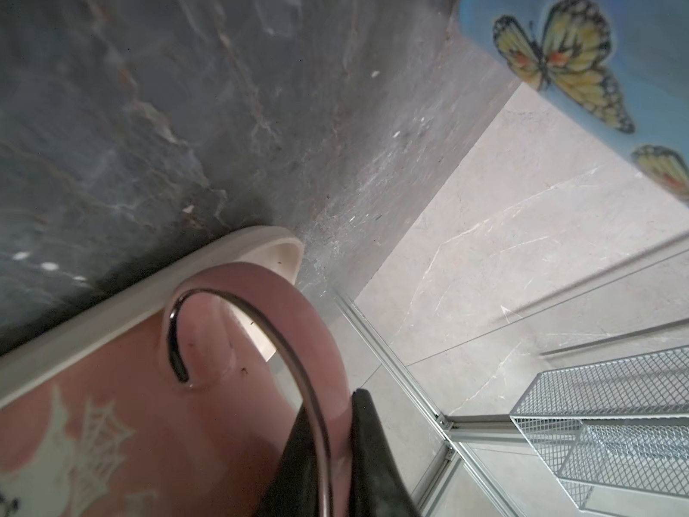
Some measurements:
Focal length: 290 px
[INFO] closer one (pixel <596, 337>, pixel <223, 138>): pixel <223, 138>
[INFO] pixel <533, 80> or pixel <386, 137> in front: pixel <533, 80>
[INFO] greater camera distance (pixel <211, 256>, pixel <308, 477>): pixel <211, 256>
[INFO] pixel <15, 207> z distance from camera: 55 mm
